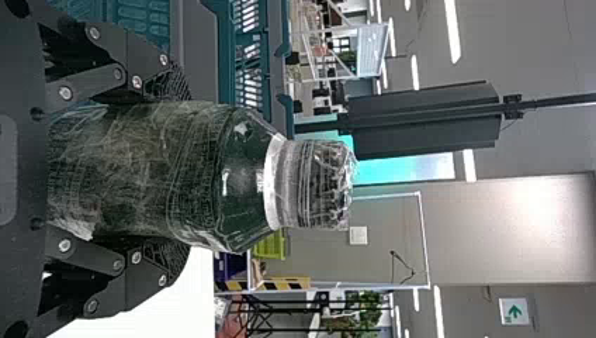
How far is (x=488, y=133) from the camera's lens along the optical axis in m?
1.47

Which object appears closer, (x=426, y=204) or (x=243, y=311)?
(x=426, y=204)

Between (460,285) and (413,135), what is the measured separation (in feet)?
3.83

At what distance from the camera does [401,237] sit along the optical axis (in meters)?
2.11

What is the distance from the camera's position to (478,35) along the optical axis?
353.9 cm

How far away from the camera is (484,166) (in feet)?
10.49

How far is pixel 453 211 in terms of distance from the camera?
2.05 metres

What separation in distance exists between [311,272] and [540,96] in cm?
233.5

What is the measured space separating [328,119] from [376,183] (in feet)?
1.97

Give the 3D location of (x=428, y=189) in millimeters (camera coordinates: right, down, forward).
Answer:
(864, 149, 2097)

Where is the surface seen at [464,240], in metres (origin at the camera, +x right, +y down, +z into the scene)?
(1.079, 0.482, 2.022)

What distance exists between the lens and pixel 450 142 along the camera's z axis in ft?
5.00

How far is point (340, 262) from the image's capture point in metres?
2.15

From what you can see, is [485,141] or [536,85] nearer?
[485,141]

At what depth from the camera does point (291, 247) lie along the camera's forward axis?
2236mm

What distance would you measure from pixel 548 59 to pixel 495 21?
1051 millimetres

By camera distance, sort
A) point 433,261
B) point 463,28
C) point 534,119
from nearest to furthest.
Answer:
1. point 433,261
2. point 534,119
3. point 463,28

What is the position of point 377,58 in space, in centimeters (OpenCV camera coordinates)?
(53.9, -78.5, 219.2)

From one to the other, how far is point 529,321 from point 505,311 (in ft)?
0.56

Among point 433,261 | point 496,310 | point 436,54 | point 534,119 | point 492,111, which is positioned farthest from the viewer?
point 436,54

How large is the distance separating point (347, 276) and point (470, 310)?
1990 mm

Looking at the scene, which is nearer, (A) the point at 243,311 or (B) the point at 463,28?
(A) the point at 243,311

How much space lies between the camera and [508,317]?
2.67 meters
